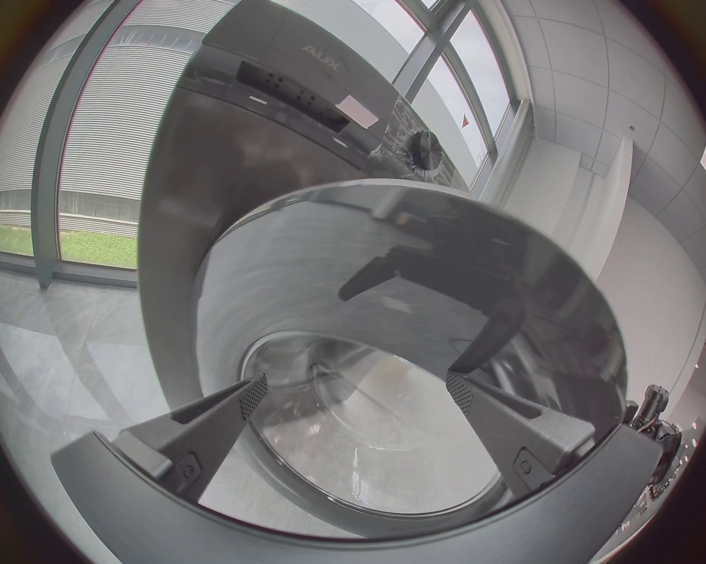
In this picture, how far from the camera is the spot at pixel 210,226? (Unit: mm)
159 mm.
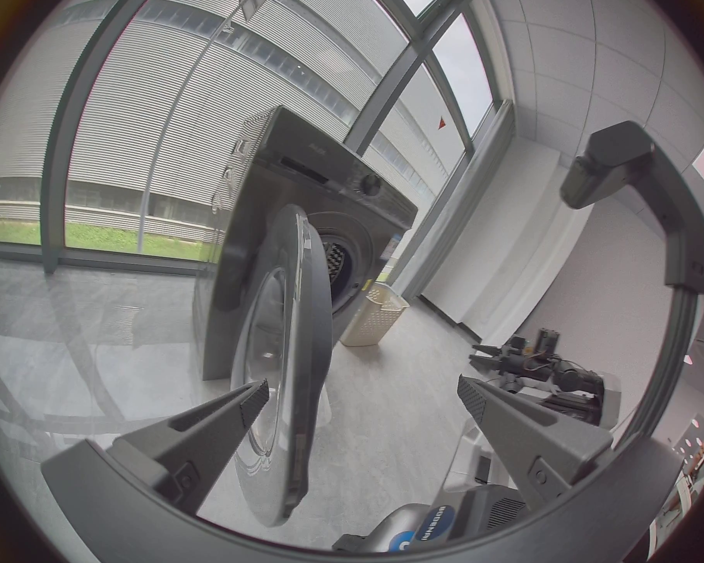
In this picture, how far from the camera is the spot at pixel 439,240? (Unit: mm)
2132 mm.
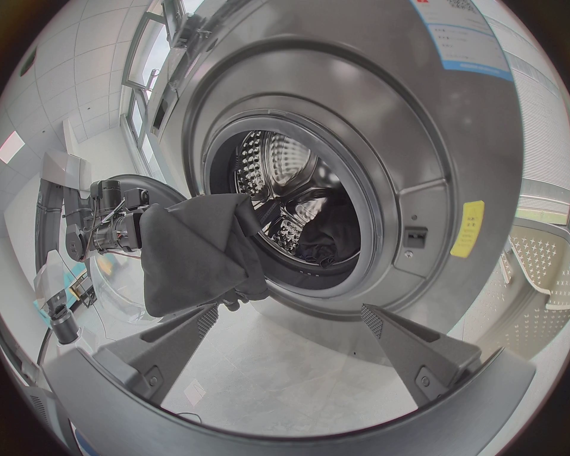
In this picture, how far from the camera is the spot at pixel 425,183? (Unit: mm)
93 mm.
